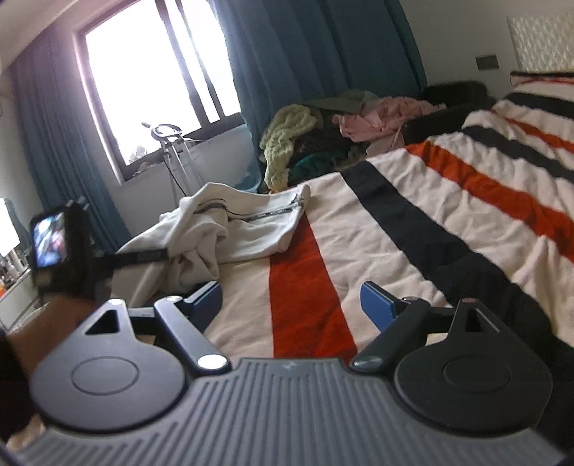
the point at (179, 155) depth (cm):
162
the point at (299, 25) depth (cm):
143
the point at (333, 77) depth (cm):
160
